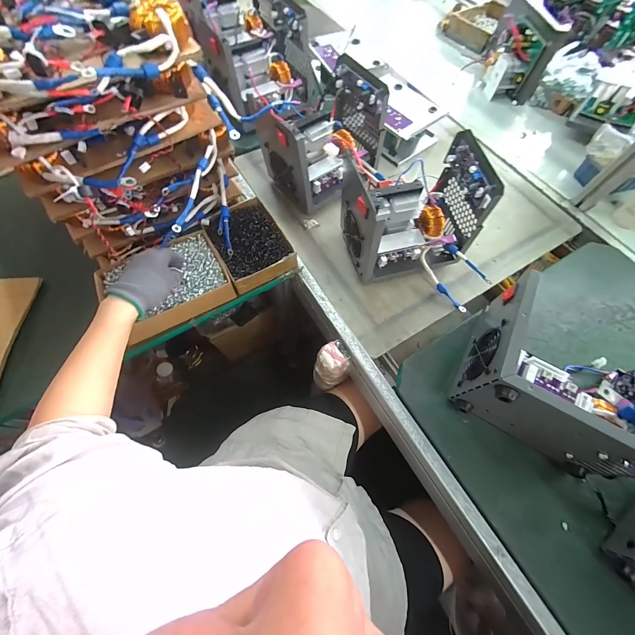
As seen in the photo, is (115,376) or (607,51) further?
(607,51)

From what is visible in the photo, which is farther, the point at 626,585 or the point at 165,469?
the point at 626,585

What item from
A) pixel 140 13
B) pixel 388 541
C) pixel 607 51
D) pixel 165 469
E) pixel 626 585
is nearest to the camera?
pixel 165 469

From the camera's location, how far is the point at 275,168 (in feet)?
1.946

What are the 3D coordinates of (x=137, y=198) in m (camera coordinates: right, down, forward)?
(-0.317, -0.210, 0.502)

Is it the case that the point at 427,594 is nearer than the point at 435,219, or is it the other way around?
the point at 435,219

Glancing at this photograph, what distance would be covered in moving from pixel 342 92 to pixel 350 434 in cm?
70.2

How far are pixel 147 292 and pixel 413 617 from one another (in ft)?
4.028

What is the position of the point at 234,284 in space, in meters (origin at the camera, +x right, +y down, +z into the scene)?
(-0.153, -0.060, 0.524)

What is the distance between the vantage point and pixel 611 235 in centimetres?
61.3

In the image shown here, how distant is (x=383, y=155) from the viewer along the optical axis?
0.699 m

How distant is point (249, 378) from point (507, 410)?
91.4 centimetres

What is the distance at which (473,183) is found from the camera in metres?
0.455

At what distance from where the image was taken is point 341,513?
0.411 meters

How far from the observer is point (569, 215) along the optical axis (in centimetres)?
64.4

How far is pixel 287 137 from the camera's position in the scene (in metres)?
0.479

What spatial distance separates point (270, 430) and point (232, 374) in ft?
2.074

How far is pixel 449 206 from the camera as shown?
1.848 ft

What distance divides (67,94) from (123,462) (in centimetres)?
41.4

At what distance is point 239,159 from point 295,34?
0.295 meters

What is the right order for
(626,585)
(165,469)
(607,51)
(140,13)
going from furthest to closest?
(607,51) → (626,585) → (140,13) → (165,469)

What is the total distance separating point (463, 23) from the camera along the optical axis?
90.8 centimetres

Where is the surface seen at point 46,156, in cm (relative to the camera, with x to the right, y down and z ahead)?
(-36.1, -21.5, 38.0)
